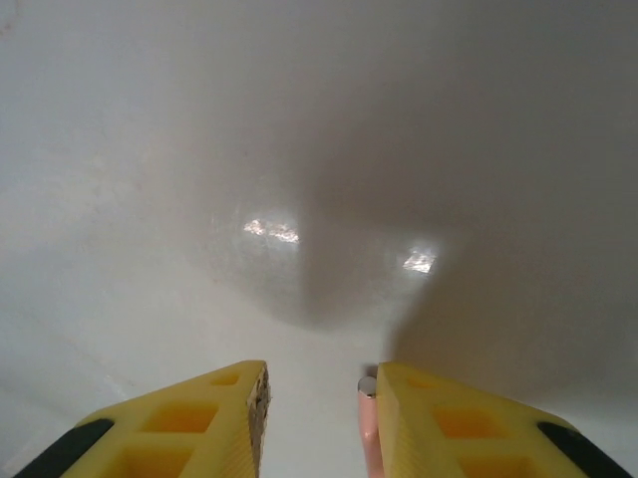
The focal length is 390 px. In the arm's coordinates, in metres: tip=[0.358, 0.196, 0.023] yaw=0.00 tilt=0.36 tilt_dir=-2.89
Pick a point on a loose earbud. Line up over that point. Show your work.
Loose earbud: at (368, 423)
Spot straight below the gripper: (333, 353)
Gap right in the picture ~ 0.012 m
Gap up in the picture ~ -0.016 m
Picture right, in the arm's axes = (cos(yaw), sin(yaw)) = (cos(0.00), sin(0.00)) = (1.000, 0.000)
Picture up, in the arm's axes = (-sin(yaw), cos(yaw)) = (0.000, 1.000)
Move = gap right * picture right + gap up * picture up = 0.012 * (1.000, 0.000) + (-0.016) * (0.000, 1.000) = (0.012, -0.016) m
Target = tip + move = (0.358, 0.196) + (0.012, -0.016) = (0.370, 0.180) m
Length of the move = sqrt(0.012**2 + (-0.016)**2) = 0.02000 m
Already lined up (within 0.02 m)? 0.02000 >= 0.02, so no
